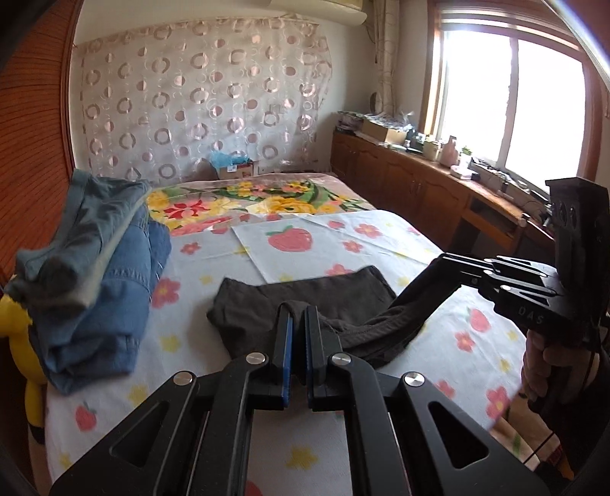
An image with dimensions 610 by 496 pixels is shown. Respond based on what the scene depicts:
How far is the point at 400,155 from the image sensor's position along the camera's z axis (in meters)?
1.453

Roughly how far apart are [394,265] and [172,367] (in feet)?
1.133

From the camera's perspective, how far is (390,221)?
490mm

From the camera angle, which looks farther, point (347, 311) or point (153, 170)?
point (153, 170)

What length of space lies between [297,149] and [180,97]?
3.798 feet

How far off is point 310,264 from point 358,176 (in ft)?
5.951

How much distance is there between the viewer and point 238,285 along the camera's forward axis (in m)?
0.278

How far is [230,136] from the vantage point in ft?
5.697

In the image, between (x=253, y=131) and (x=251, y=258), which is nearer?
(x=251, y=258)

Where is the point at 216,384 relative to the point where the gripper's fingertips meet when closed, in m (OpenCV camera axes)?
(-0.028, 0.007, -0.063)

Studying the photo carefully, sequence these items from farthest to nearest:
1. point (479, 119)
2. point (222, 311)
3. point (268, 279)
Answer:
1. point (479, 119)
2. point (268, 279)
3. point (222, 311)

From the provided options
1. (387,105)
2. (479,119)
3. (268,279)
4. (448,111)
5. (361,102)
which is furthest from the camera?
(361,102)

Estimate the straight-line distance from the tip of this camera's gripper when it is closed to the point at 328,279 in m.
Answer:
0.182

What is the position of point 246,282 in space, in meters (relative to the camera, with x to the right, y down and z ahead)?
(-0.071, 0.032, 0.312)

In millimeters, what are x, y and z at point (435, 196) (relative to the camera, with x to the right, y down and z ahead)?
(863, -395, 1285)

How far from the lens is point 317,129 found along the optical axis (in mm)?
2000

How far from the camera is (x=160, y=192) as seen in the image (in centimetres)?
111.6

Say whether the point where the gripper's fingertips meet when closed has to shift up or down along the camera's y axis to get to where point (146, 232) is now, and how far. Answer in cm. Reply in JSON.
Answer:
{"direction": "up", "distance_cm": 6.7}

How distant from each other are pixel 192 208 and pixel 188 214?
6.5 centimetres

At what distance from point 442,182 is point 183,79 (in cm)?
198.9

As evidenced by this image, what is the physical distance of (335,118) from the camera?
199.0 centimetres

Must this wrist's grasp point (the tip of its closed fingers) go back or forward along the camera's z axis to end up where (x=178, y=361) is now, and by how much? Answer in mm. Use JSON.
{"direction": "forward", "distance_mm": 77}

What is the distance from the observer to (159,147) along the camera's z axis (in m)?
1.513

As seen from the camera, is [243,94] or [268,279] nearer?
[268,279]

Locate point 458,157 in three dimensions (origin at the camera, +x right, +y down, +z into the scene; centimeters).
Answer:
(111.0, -70.3, 126.7)

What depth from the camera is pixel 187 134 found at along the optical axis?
156.0 cm

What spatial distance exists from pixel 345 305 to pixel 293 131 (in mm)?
2030
